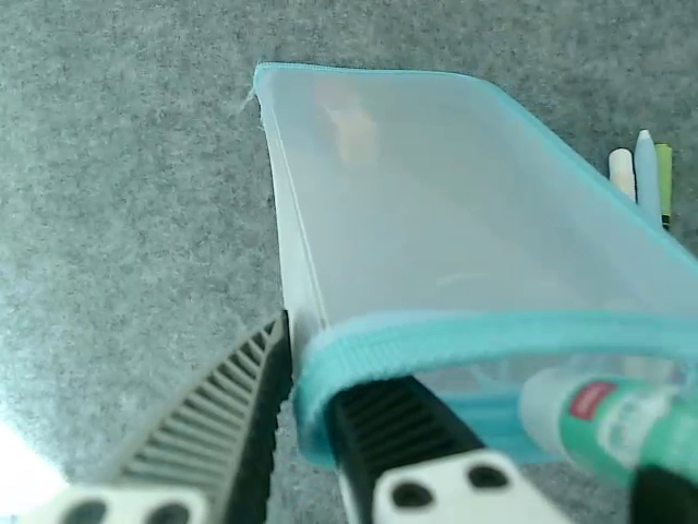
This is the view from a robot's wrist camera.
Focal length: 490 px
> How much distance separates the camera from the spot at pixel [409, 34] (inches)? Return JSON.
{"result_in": 10.4}
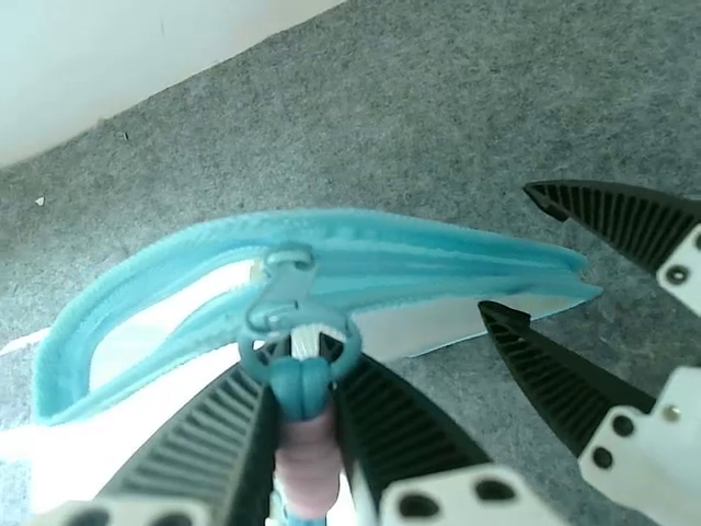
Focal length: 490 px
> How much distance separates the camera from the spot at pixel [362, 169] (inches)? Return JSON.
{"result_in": 13.0}
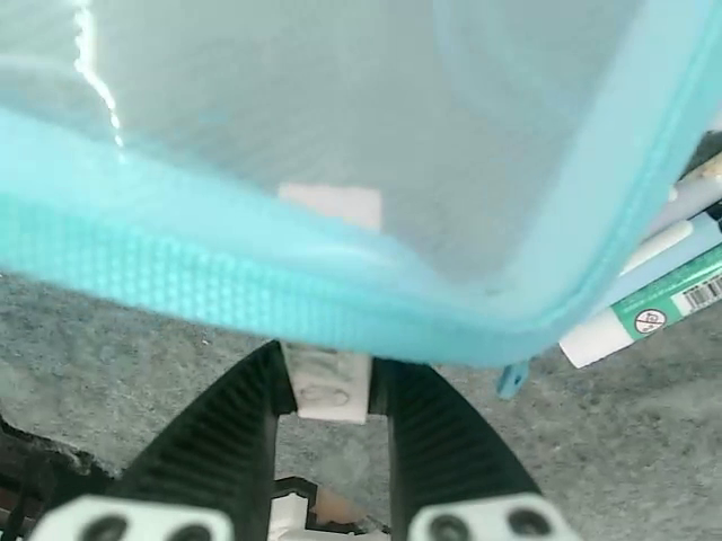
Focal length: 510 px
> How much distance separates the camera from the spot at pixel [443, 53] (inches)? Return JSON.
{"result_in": 5.5}
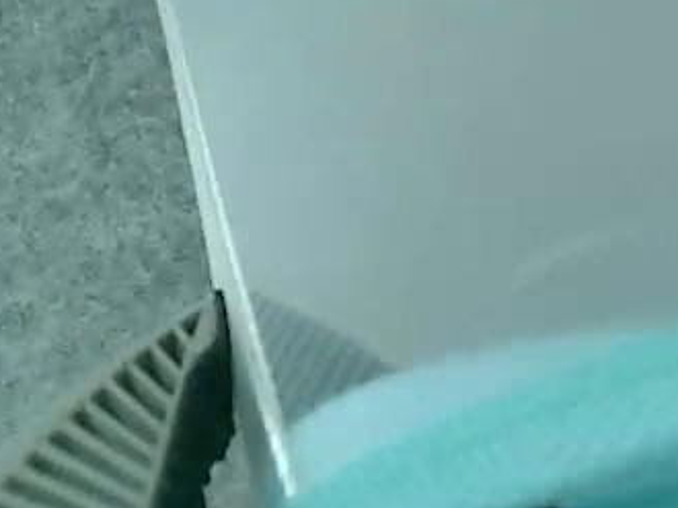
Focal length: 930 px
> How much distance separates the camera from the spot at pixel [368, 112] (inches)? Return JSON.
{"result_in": 6.4}
